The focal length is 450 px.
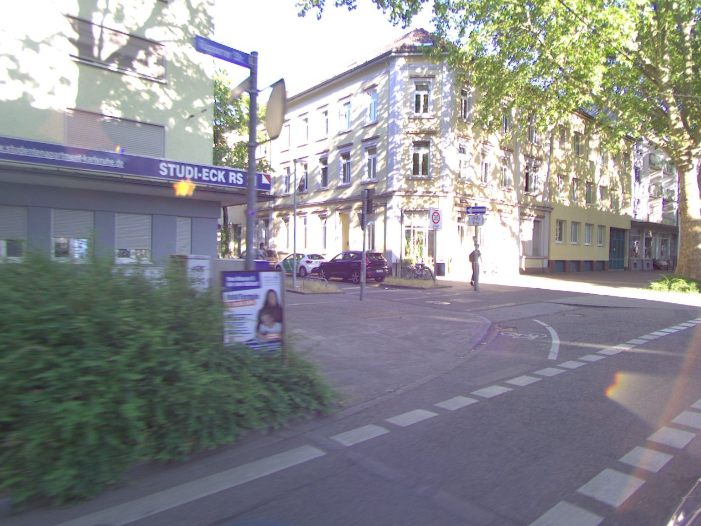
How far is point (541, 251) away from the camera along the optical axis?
109 feet

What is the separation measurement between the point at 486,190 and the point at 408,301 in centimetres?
1644

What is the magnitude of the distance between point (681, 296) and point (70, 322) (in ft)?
66.8

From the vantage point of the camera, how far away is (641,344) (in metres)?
8.01

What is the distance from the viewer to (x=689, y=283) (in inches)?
793

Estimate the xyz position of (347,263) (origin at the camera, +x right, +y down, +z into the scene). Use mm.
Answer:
(-149, 30, 23350)

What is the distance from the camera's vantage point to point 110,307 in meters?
4.04

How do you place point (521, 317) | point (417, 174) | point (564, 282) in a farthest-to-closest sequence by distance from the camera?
point (417, 174) > point (564, 282) > point (521, 317)

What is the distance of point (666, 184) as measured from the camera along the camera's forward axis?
4918 cm

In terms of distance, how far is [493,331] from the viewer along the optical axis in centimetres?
956

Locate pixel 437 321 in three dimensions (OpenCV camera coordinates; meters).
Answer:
(1.94, 1.26, 10.10)

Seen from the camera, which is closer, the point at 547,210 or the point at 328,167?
the point at 328,167

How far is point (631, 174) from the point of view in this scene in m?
43.7

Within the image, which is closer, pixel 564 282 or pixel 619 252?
pixel 564 282

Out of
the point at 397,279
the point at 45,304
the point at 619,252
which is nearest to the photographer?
the point at 45,304

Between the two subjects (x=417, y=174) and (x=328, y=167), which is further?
(x=328, y=167)

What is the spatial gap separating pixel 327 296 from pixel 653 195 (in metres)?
49.1

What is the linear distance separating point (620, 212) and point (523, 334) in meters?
39.9

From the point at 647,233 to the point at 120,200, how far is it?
4981 centimetres

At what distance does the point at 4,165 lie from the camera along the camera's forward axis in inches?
508

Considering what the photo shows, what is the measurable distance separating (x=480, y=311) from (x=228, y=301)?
919 cm

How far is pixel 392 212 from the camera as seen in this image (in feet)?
86.2

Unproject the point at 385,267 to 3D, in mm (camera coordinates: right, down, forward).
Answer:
(1795, 192, 22958)
